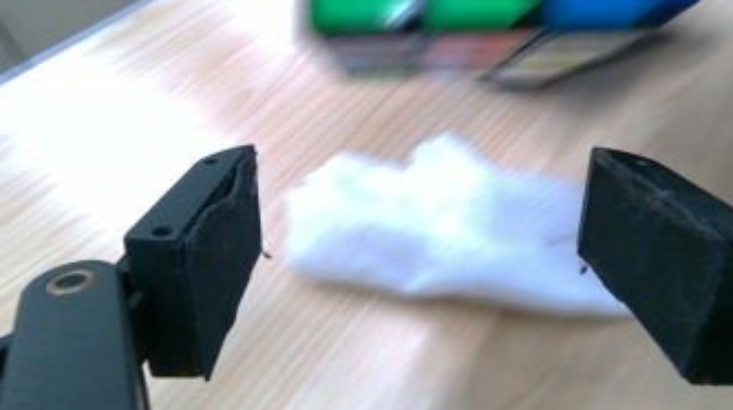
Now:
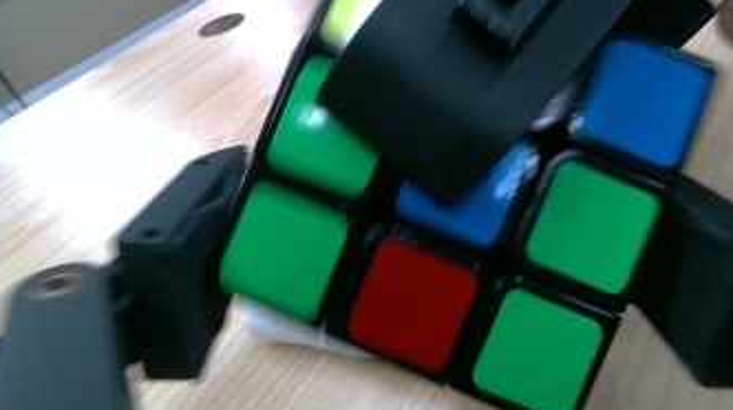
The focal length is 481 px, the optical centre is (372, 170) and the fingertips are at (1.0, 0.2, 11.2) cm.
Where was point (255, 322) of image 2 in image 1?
[302, 260]
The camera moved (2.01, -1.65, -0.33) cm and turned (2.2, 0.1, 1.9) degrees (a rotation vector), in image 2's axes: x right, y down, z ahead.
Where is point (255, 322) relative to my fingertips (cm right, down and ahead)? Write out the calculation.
Match in image 1: (302, 260)
Lens distortion: small
With the camera's turn undone = (302, 260) rotated by (-2.2, -0.1, -1.9) degrees = (304, 282)
Disparity in x = 304 - 255 = 49 px
Pixels from centre = 304 - 372 = -68 px
Depth = (focal length * move right - pixels from centre * move ahead) / disparity = (481 * 2.01 - (-68) * (-0.33)) / 49 = (966.81 - 22.44) / 49 = 944.37 / 49 = 19.3 cm
Right of the camera = (x - centre x) * depth / focal length = (255 - 372) * 19.3 / 481 = -4.7 cm
Down from the camera = (y - centre y) * depth / focal length = (322 - 170) * 19.3 / 481 = 6.1 cm
Offset = (right, down, depth) - fingertips = (-4.7, 6.1, 19.3) - (1.0, 0.2, 11.2) = (-5.7, 5.9, 8.1) cm
Between the fingers? no
